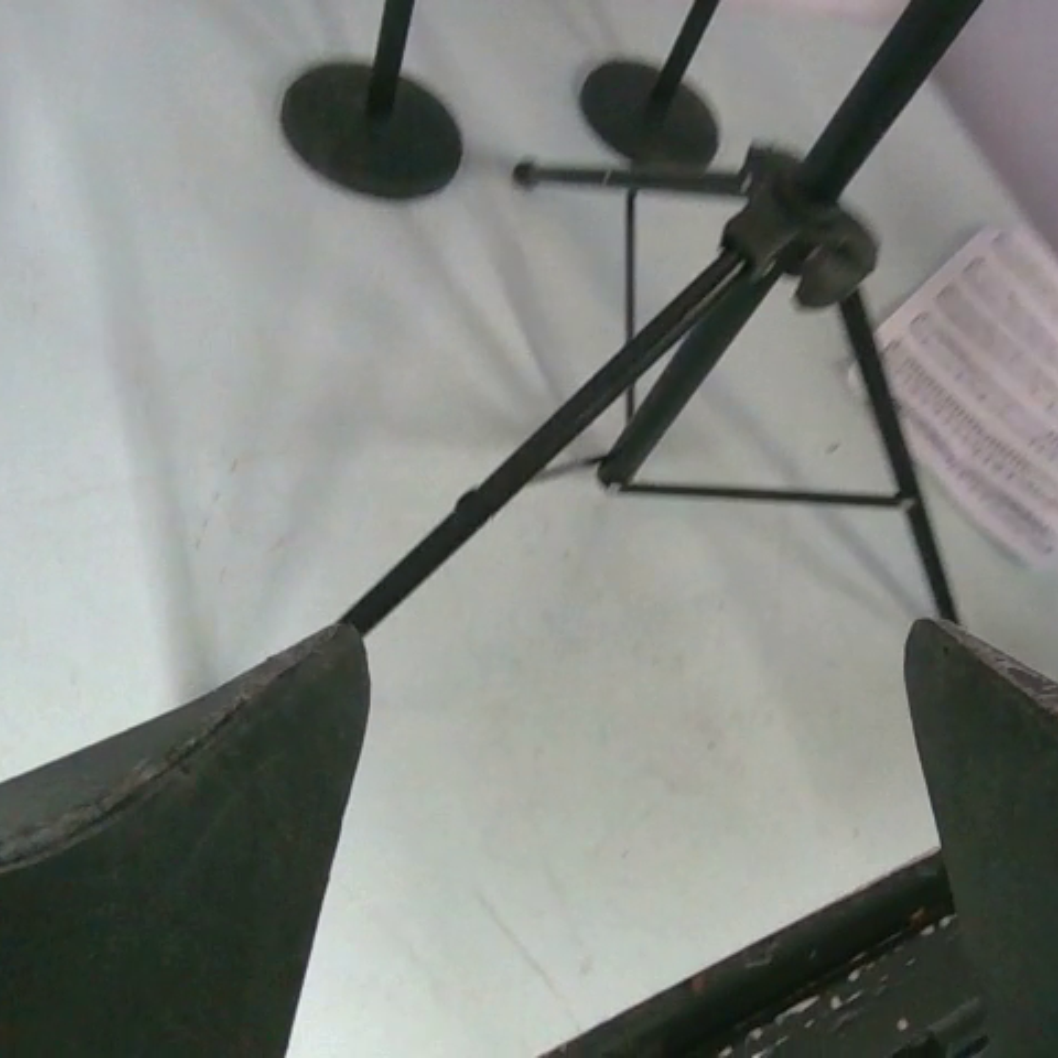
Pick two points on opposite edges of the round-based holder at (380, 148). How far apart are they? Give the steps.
Actual size ≈ 11.1 cm
Opposite edges: (283, 101), (459, 160)
Size in the image = sqrt((459 - 283)^2 + (160 - 101)^2) = 186 px
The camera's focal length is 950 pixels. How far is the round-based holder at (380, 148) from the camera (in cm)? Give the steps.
Distance = focal length * actual size / size in the image = 950 * 11.1 / 186 = 56.7 cm
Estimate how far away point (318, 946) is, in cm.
39.2
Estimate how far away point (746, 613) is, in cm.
55.2
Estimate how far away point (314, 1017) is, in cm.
38.0
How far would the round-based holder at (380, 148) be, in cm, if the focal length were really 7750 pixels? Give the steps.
Distance = focal length * actual size / size in the image = 7750 * 11.1 / 186 = 462.5 cm
